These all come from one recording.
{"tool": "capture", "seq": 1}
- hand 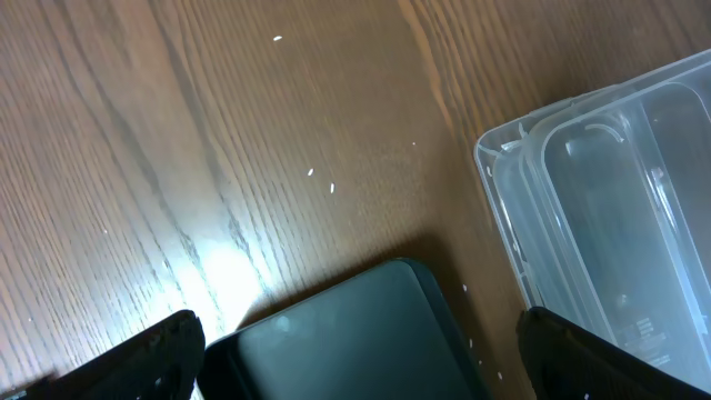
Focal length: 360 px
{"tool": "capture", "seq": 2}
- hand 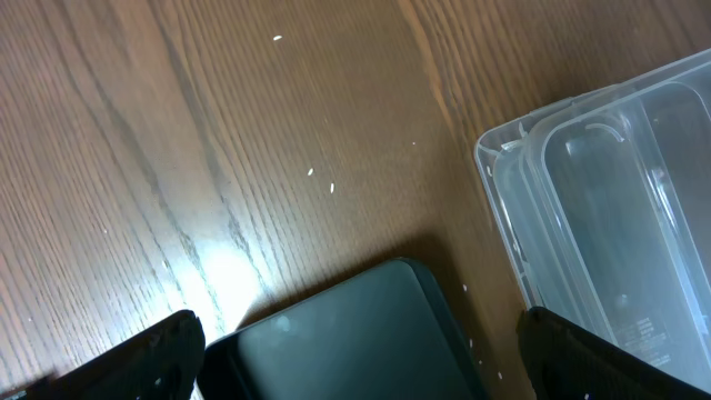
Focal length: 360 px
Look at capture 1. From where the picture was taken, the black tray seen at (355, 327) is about 29 cm away.
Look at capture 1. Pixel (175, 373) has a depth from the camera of 8 cm.
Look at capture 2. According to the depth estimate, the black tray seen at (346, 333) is 29 cm from the camera.
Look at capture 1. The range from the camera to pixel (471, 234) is 30 cm.
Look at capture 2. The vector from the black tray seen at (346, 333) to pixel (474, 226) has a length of 14 cm.
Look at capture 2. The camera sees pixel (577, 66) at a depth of 29 cm.
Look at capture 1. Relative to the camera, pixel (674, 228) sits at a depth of 29 cm.
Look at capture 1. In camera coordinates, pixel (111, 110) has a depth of 29 cm.
